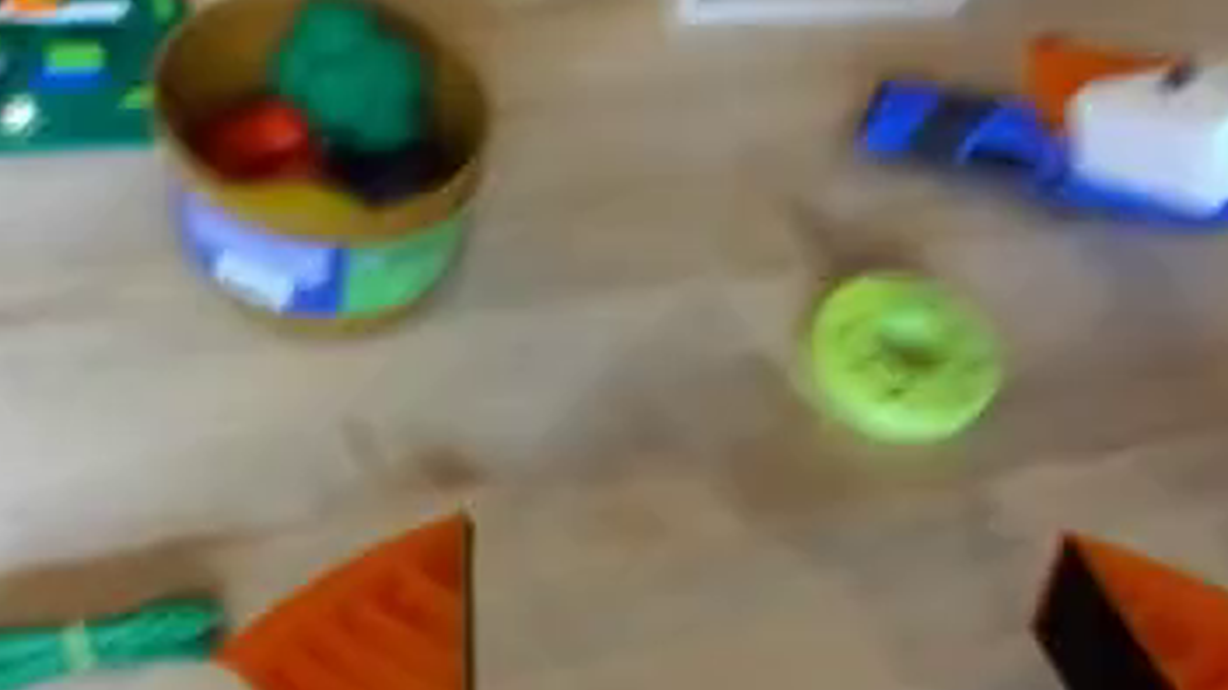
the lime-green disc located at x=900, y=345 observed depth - 61.8 centimeters
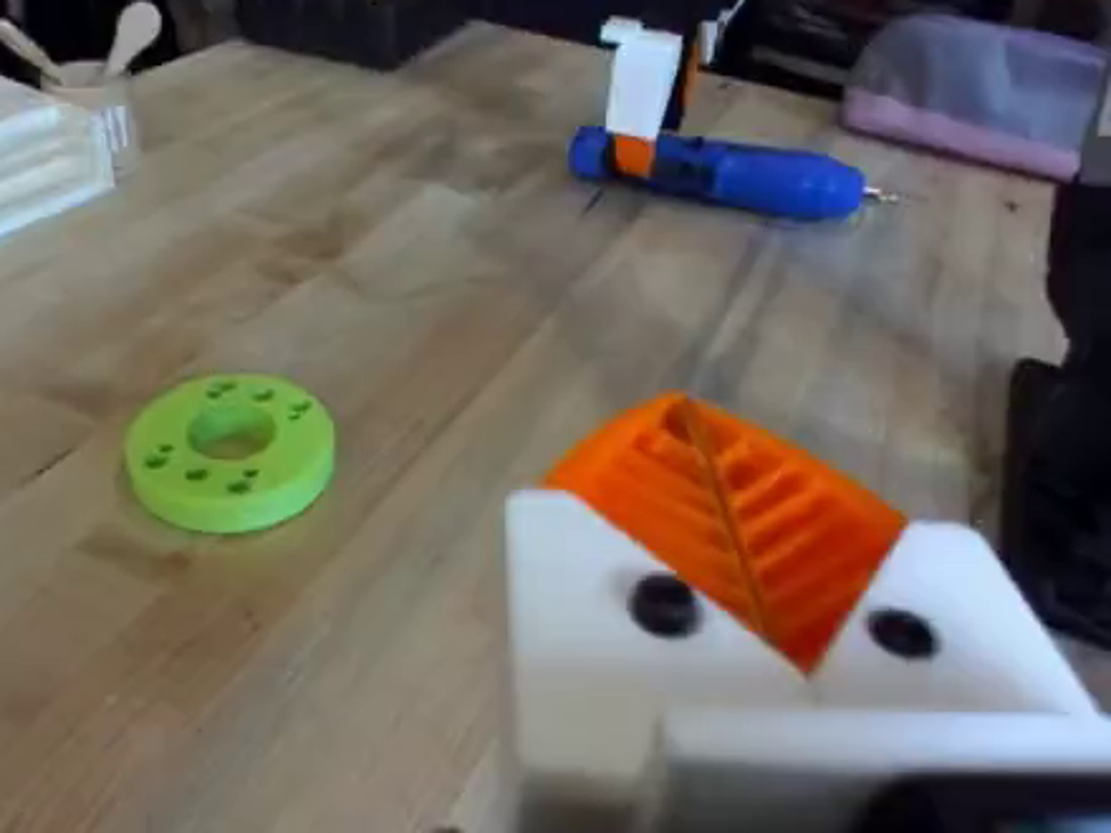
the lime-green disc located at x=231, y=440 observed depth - 42.4 centimeters
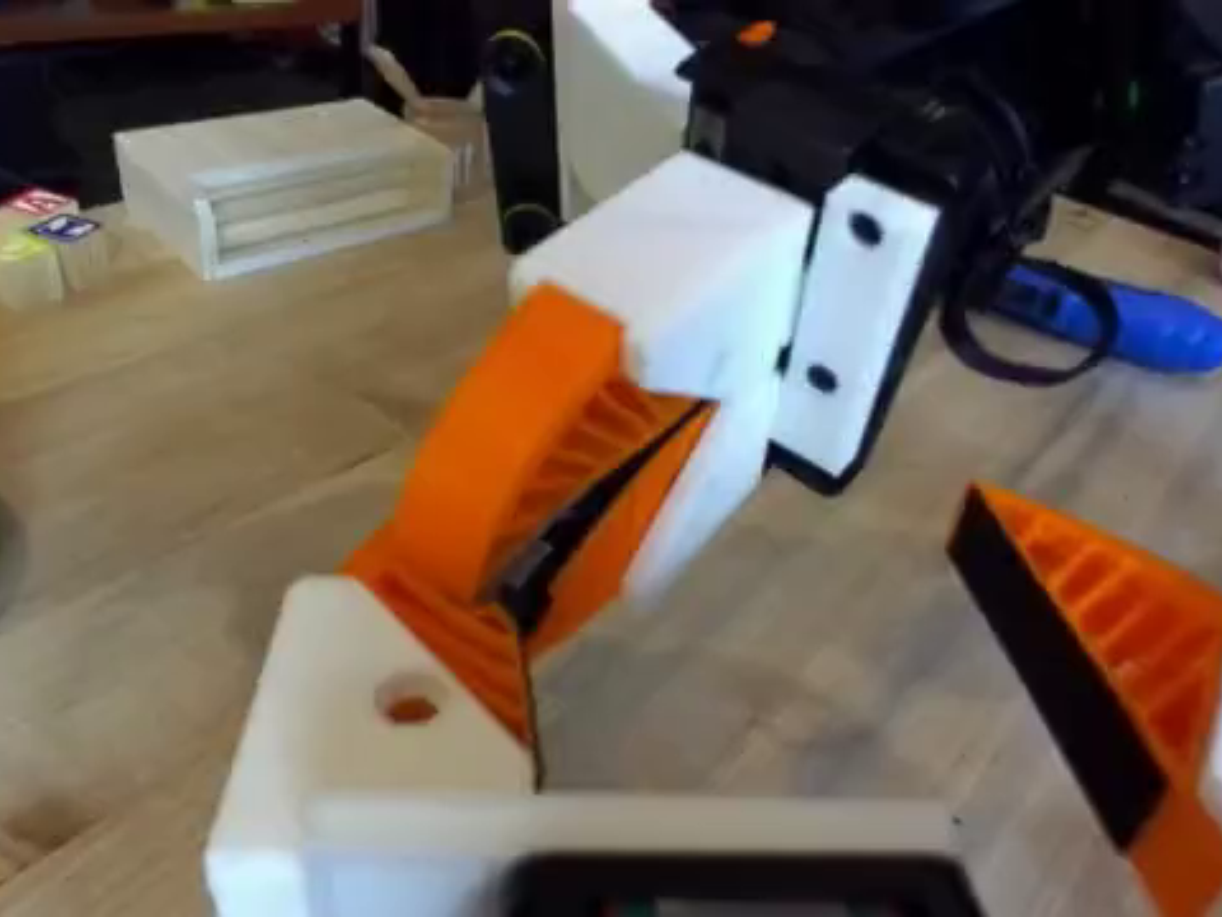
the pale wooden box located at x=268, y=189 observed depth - 58.0 centimeters
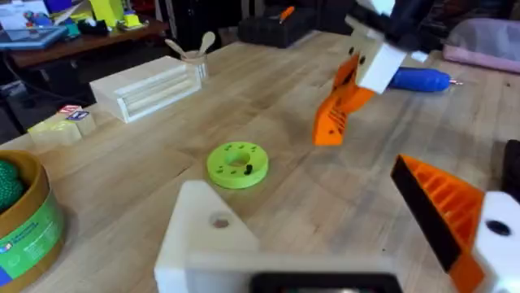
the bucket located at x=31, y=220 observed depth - 28.2 centimeters
